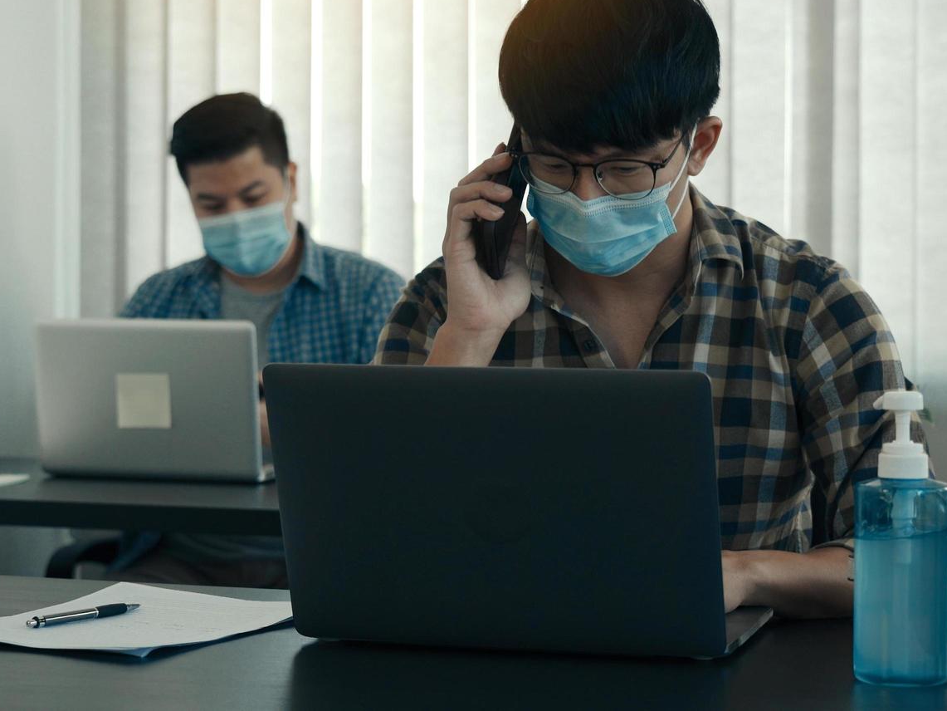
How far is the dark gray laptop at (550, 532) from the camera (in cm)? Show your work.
Edge pixels: (276, 504), (719, 513)
Physical size across the view ≈ 33.3 cm
Size in the image = √((719 − 276)² + (513 − 504)²) = 443 px
Focal length ≈ 1350 px
Distance = focal length × physical size / size in the image = 1350 × 33.3 / 443 = 101.5 cm
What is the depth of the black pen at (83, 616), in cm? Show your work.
Edge pixels: (25, 623), (140, 606)
Physical size across the view ≈ 10.4 cm
Size in the image = √((140 − 25)² + (623 − 606)²) = 116 px
Distance = focal length × physical size / size in the image = 1350 × 10.4 / 116 = 121.0 cm
